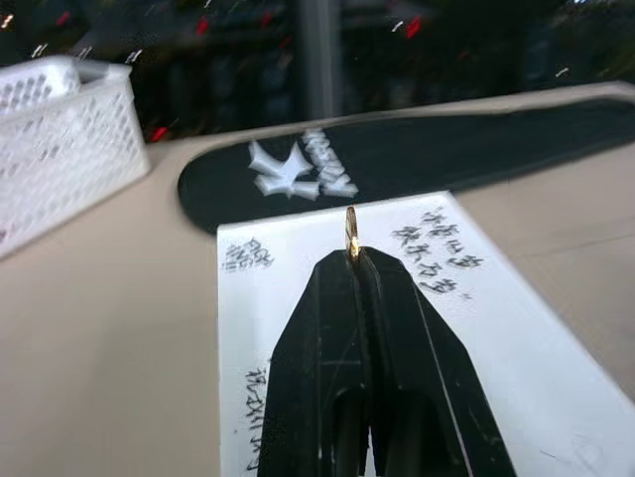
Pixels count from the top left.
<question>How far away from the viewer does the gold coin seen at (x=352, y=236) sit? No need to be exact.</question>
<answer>11 centimeters.</answer>
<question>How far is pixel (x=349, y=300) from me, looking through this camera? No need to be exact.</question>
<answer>7 centimeters.</answer>
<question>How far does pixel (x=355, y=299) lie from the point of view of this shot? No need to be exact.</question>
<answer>7 centimeters.</answer>
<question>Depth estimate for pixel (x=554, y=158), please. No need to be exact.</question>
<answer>44 centimeters.</answer>
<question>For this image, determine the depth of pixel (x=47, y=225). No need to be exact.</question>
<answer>41 centimeters.</answer>
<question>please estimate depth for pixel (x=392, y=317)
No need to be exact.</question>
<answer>7 centimeters.</answer>
